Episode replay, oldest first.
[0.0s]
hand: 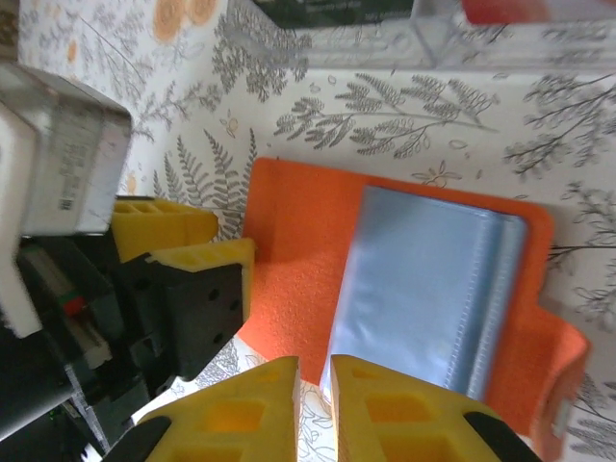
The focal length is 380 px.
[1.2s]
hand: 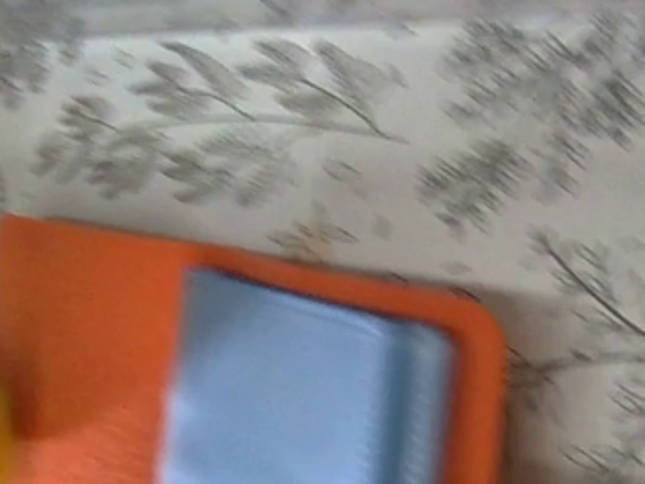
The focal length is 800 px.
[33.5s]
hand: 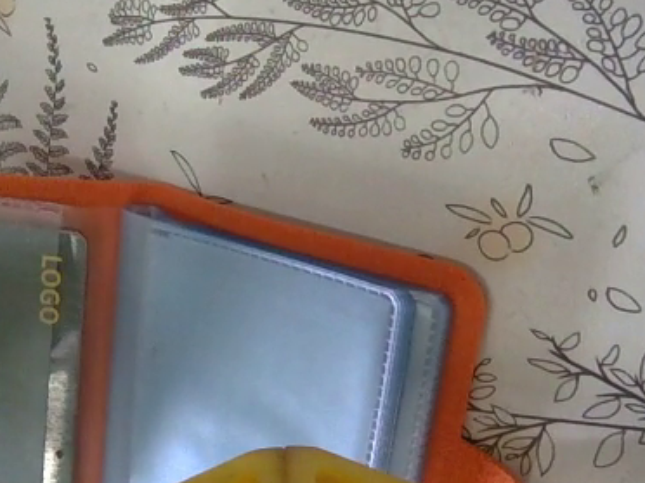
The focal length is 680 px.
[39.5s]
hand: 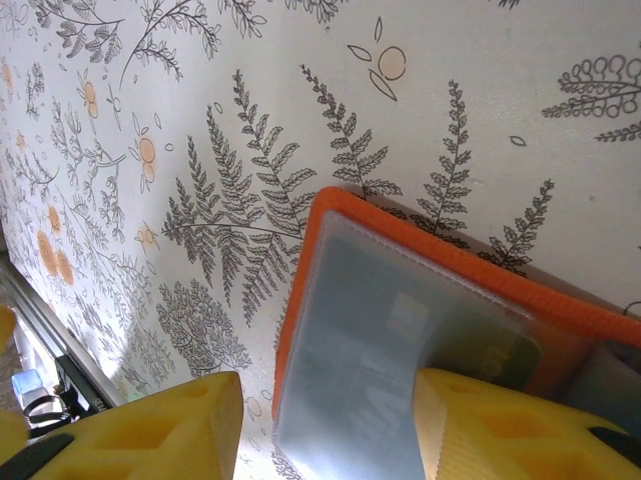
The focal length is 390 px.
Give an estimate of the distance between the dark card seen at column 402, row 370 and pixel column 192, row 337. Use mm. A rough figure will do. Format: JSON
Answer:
{"answer_mm": 125}
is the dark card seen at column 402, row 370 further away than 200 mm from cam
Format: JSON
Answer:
{"answer": false}
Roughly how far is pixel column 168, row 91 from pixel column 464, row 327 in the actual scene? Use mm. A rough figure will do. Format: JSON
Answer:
{"answer_mm": 137}
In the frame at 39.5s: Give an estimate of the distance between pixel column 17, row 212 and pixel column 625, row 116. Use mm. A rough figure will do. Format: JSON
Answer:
{"answer_mm": 446}
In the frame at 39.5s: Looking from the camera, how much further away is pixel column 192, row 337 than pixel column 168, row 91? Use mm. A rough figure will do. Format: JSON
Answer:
{"answer_mm": 38}
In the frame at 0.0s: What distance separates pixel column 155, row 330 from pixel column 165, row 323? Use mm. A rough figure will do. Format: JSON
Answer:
{"answer_mm": 4}
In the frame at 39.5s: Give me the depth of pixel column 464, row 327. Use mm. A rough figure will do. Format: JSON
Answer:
{"answer_mm": 85}
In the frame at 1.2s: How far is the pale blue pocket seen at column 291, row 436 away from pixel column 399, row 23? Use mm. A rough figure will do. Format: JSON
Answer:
{"answer_mm": 77}
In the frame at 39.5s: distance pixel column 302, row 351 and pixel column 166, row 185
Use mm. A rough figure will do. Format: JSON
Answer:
{"answer_mm": 98}
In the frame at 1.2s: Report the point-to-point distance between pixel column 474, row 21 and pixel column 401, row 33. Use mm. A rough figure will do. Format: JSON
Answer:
{"answer_mm": 14}
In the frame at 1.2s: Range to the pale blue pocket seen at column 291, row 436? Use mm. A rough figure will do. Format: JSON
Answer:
{"answer_mm": 142}
